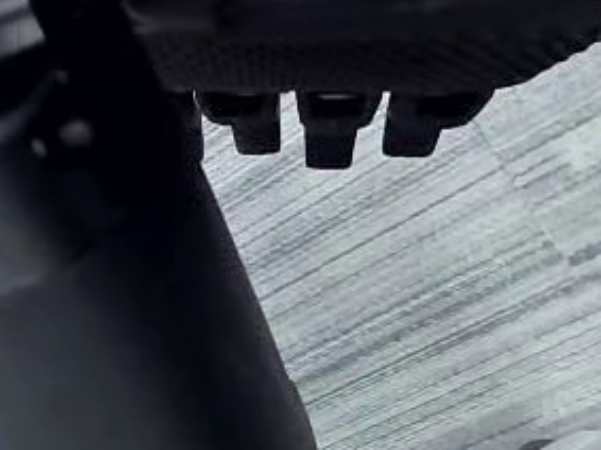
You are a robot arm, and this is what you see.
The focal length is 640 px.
Euclidean the surface at <262, 344>–the surface at <266, 285> (inches) = 23.6
the surface at <262, 344> depth value (inches) = 2.6
the surface at <561, 128> distance to camera (inches) = 23.7
nearer of the surface at <332, 41> and the surface at <521, 115> = surface at <332, 41>
estimated depth of the surface at <266, 285> (inches) = 26.1
camera-to-surface at <557, 355> distance (inches) = 22.1
